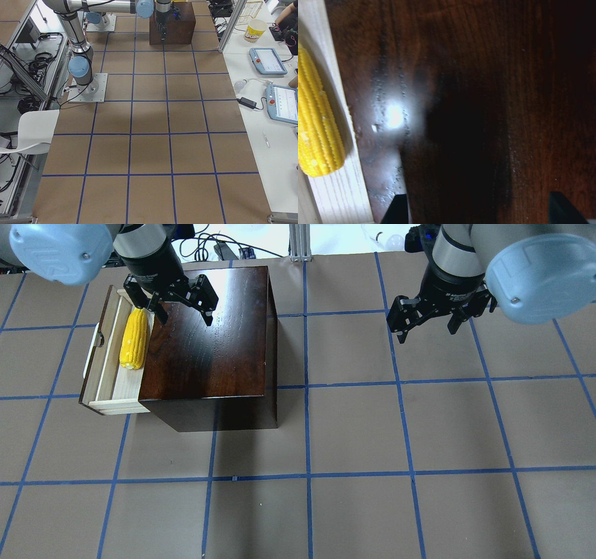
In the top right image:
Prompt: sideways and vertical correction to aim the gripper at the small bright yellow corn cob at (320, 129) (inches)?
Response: left: 6.8, then up: 1.2

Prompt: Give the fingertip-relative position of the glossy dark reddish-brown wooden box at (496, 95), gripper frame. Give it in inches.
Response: right: 0.9, then up: 2.7, then forward: 2.5

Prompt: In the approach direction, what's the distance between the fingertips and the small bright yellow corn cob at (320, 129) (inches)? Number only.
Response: 4.2

